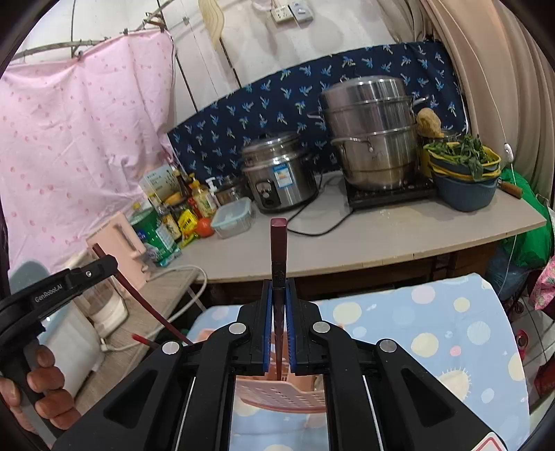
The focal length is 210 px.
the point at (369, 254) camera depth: 43.7 centimeters
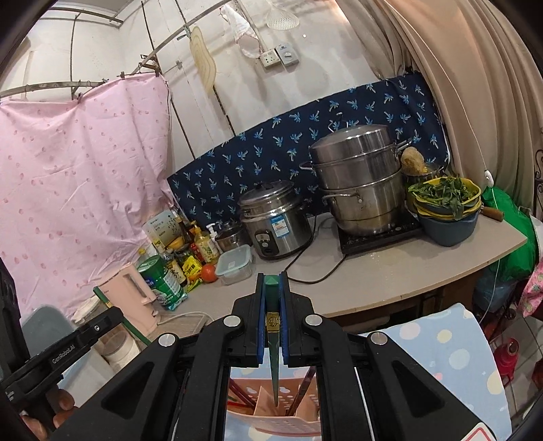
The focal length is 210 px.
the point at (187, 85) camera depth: 93.7 centimeters
